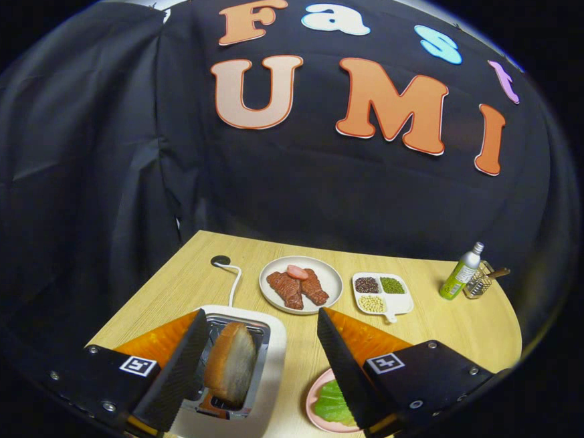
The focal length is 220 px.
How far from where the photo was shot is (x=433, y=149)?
1.809 feet

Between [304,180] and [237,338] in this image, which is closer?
[237,338]

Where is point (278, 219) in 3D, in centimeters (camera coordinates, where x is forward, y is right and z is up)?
(80.0, -4.8, 0.0)

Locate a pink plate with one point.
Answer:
(310, 402)

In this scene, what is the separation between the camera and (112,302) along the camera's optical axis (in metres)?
0.601

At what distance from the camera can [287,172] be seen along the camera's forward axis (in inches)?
28.04

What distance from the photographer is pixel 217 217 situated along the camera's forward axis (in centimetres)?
88.2

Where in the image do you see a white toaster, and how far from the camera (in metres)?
(272, 368), 0.157 metres

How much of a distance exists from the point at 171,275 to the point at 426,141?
0.834 m

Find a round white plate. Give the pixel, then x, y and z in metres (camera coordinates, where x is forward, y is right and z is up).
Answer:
[266,289], at (0.454, -0.053, -0.176)

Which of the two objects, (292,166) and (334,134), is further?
(292,166)

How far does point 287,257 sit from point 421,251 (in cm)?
52.7

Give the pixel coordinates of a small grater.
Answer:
[480, 284]

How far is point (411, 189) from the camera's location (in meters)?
0.636

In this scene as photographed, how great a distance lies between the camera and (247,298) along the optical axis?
1.391 feet

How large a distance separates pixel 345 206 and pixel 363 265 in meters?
0.233

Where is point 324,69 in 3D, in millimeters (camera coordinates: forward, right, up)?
(508, 119, 513)

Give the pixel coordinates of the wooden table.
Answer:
[451,332]

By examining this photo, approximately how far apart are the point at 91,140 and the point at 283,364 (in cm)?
82.9

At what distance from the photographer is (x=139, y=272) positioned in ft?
2.368

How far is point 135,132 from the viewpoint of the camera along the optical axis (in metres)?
0.588
